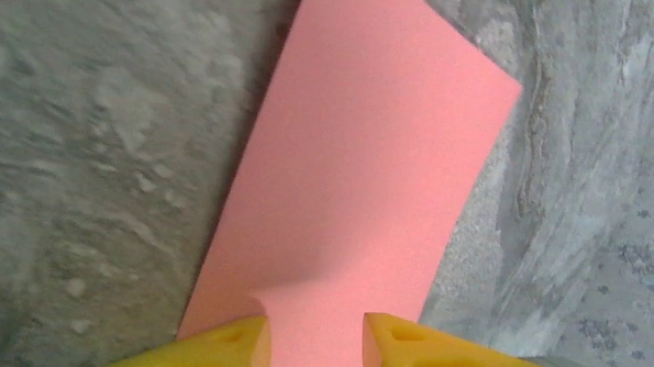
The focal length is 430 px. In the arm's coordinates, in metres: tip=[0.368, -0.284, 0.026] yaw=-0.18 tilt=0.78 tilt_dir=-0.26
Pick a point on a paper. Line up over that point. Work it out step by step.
Paper: at (368, 165)
Spot straight below the gripper: (292, 320)
Error right in the image ≈ 0.023 m
Error up in the image ≈ 0.032 m
Image right, in the arm's axes = (cos(yaw), sin(yaw)) = (cos(-0.18), sin(-0.18)) = (0.984, -0.179)
Image up, in the arm's axes = (-sin(yaw), cos(yaw)) = (0.179, 0.984)
Move = error right · image right + error up · image up = 0.023 · (0.984, -0.179) + 0.032 · (0.179, 0.984) = (0.028, 0.027) m
New position = tip + move = (0.368, -0.284) + (0.028, 0.027) = (0.396, -0.257) m
Length of the move = √(0.028² + 0.027²) = 0.039 m
Already lined up (within 0.02 m)? 0.039 ≥ 0.02, so no
